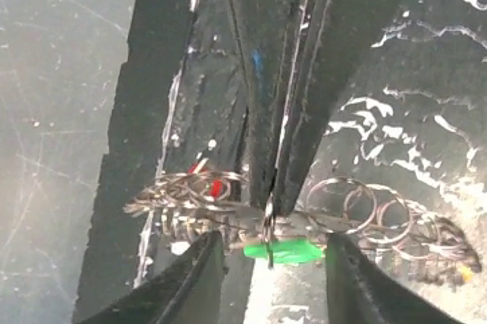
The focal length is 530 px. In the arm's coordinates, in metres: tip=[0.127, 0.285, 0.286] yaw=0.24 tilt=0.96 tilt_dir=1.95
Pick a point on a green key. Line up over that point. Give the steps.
Green key: pixel (295, 250)
Spot straight below the gripper: (284, 242)
Error right in the image ≈ 0.002 m
Error up in the image ≈ -0.003 m
Image right, in the arm's axes = (cos(yaw), sin(yaw)) = (cos(0.24), sin(0.24)) = (0.971, 0.238)
Image up, in the arm's axes = (-sin(yaw), cos(yaw)) = (-0.238, 0.971)
Move = error right · image right + error up · image up = 0.002 · (0.971, 0.238) + (-0.003) · (-0.238, 0.971) = (0.003, -0.002) m
New position = tip + move = (0.127, 0.285) + (0.003, -0.002) = (0.130, 0.283) m
Length of the move = √(0.003² + (-0.002)²) = 0.004 m
Lined up to begin with (within 0.02 m)? 0.004 < 0.02, so yes
